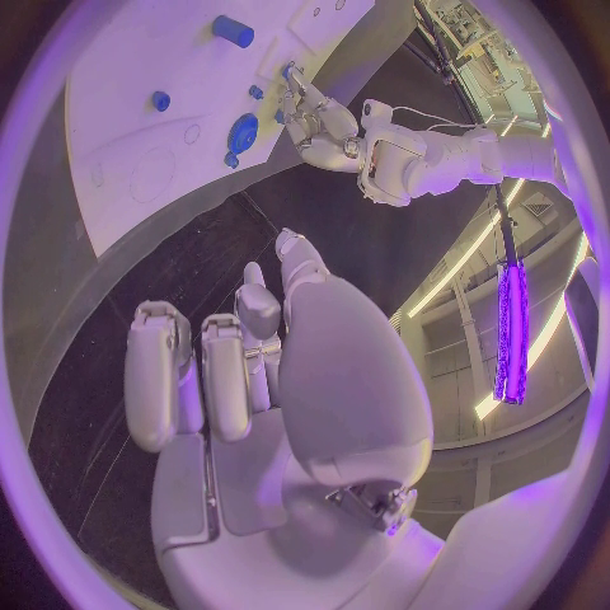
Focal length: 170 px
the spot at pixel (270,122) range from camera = 10.7 inches
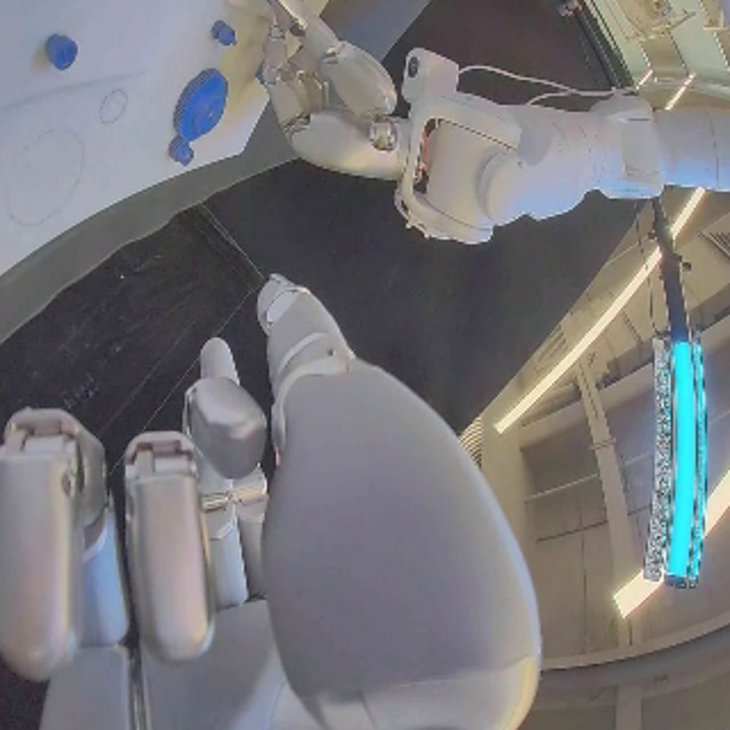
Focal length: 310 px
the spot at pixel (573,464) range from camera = 98.4 inches
